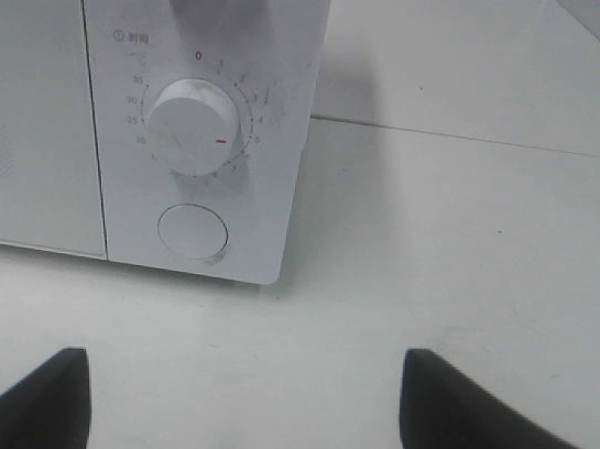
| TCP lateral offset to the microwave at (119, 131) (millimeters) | 54 to the left |
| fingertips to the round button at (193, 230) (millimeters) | 162 |
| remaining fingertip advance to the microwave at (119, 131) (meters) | 0.15 |
